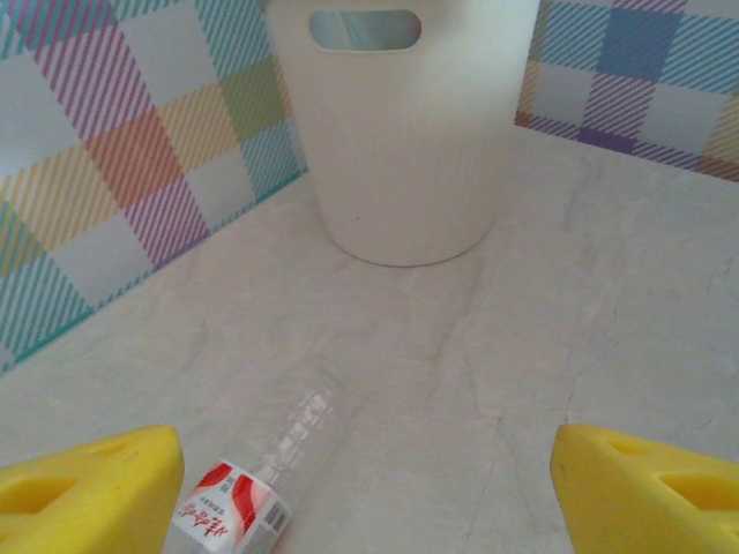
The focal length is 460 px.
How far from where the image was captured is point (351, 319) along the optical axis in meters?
0.48

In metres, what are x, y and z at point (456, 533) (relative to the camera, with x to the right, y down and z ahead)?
(0.067, 0.184, 0.324)

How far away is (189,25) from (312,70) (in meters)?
0.22

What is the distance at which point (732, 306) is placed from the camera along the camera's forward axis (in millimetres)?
442

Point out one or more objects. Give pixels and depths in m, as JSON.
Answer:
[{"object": "bottle", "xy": [245, 500], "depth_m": 0.293}]

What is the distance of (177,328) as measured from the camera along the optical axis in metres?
0.49

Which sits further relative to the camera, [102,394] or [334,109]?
[102,394]

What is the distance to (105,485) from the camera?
0.07 meters

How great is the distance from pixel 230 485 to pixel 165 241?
0.38 meters

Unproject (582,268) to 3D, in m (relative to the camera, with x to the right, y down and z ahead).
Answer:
(0.242, -0.011, 0.497)

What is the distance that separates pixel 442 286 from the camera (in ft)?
1.63

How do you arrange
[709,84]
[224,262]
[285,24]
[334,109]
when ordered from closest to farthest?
[285,24], [334,109], [224,262], [709,84]

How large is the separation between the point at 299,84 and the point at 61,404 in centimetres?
37.8

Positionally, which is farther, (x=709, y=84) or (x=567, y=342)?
(x=709, y=84)

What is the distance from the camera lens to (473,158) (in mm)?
435

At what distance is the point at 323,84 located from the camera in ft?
1.25

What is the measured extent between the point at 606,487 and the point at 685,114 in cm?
75.2

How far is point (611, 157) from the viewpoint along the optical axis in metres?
0.65
